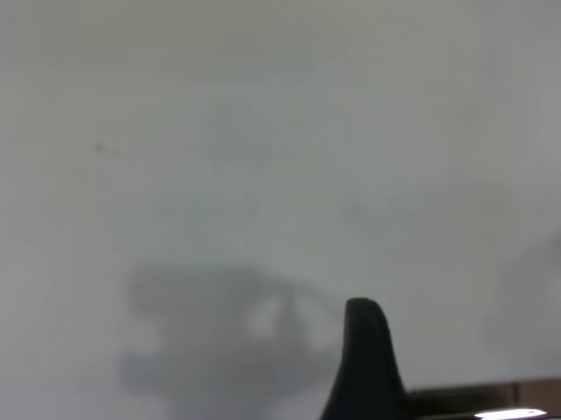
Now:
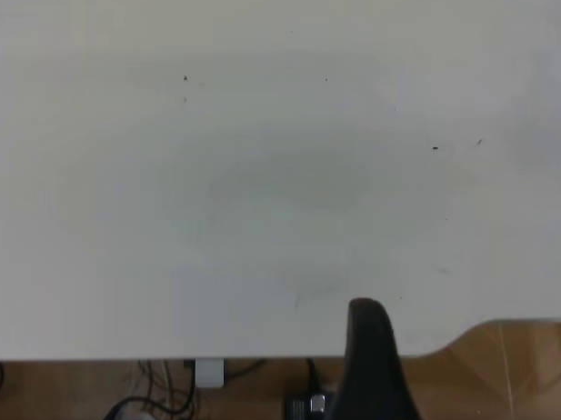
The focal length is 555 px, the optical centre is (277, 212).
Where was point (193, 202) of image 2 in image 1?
[114, 291]
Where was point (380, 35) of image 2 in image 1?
[305, 97]
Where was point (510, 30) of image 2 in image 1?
[437, 90]
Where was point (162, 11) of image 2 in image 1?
[63, 67]
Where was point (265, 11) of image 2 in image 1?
[180, 67]
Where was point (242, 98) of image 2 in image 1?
[161, 172]
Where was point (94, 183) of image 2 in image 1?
[3, 275]
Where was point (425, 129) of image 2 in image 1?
[350, 202]
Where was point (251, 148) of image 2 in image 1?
[173, 229]
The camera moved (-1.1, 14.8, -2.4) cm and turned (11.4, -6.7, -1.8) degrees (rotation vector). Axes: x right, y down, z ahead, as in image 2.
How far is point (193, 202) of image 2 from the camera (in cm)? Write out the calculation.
In image 1: (114, 291)
Lens distortion: small
Corrected for the turn = (114, 291) rotated by (-11.4, 6.7, 1.8) degrees = (172, 400)
Parallax in y = 400 - 202 = 198 px
Pixels from centre = 400 - 212 = 188 px
Depth = (focal length * move down - pixels from centre * move ahead) / parallax = (555 * 14.8 - 188 * (-2.4)) / 198 = (8214 - (-451.2)) / 198 = 8665.2 / 198 = 43.8 cm
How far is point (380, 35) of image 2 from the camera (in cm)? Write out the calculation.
In image 1: (305, 97)
Lens distortion: small
Corrected for the turn = (305, 97) rotated by (-11.4, 6.7, 1.8) degrees = (372, 210)
Parallax in y = 210 - 35 = 175 px
Pixels from centre = 210 - 212 = -2 px
Depth = (focal length * move down - pixels from centre * move ahead) / parallax = (555 * 14.8 - (-2) * (-2.4)) / 175 = (8214 - 4.8) / 175 = 8209.2 / 175 = 46.9 cm
